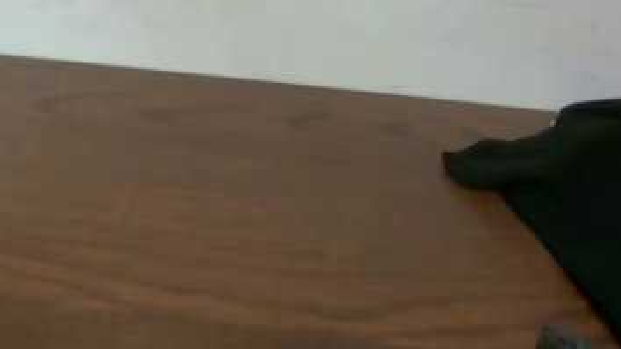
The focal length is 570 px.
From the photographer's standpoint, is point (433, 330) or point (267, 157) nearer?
point (433, 330)

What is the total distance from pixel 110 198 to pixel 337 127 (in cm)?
22.7

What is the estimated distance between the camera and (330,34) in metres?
0.588

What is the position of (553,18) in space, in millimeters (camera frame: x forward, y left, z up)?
(579, -234, 152)

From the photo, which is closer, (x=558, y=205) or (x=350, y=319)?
(x=350, y=319)

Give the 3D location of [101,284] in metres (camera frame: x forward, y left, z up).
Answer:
(0.329, 0.124, -0.065)

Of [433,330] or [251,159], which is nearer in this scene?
[433,330]

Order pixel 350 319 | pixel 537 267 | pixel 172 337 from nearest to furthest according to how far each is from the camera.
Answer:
pixel 172 337 < pixel 350 319 < pixel 537 267

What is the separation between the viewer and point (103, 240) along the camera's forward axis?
1.188ft

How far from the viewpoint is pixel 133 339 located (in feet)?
0.982

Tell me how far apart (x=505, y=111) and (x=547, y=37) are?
0.082 metres

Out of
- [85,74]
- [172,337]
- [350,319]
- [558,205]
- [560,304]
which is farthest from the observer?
[85,74]

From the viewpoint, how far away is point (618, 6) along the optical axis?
57.3 cm

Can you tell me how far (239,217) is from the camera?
0.402 meters

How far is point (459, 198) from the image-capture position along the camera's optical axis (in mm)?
461

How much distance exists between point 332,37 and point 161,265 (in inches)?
13.00

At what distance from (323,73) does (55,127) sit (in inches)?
10.94

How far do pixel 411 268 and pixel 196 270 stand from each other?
0.456ft

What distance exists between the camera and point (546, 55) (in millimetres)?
598

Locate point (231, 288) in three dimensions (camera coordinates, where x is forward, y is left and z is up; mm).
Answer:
(344, 48, -68)

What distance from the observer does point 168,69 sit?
0.607m

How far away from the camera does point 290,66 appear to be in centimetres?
60.6

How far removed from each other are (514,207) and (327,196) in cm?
14.3
